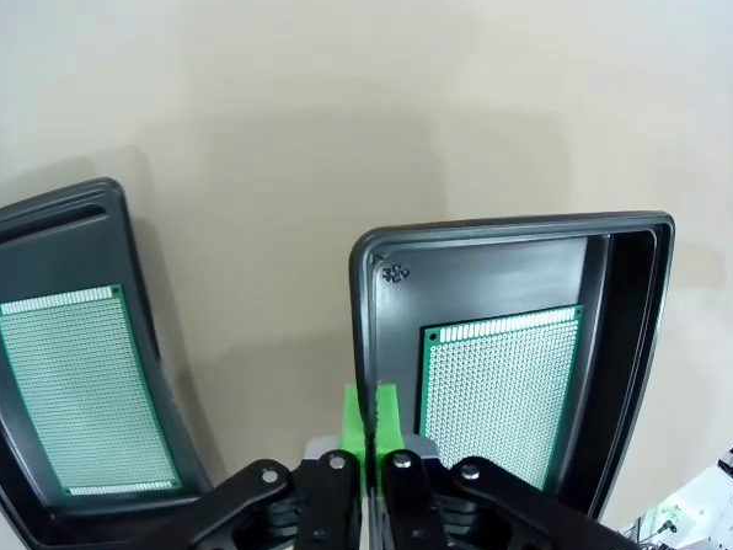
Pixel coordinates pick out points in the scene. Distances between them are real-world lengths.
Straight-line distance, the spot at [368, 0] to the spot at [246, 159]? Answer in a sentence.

The estimated distance from the spot at [246, 159] to the spot at [368, 0] is 4.0 in.

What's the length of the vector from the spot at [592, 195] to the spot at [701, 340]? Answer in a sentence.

A string stretched from the spot at [592, 195] to the spot at [701, 340] would measure 8.7 in.

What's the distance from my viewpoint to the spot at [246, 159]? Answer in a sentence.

The camera is separated from the spot at [246, 159] by 7.7 in.

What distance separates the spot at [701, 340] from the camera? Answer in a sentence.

The spot at [701, 340] has a depth from the camera of 13.1 in.

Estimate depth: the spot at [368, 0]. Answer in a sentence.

Along the camera's viewing axis, the spot at [368, 0] is 7.7 in out.

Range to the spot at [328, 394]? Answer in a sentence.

The spot at [328, 394] lies at roughly 9.2 in from the camera.

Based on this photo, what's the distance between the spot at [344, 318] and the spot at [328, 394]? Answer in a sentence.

From the spot at [344, 318] to the spot at [328, 394] it is 1.7 in.

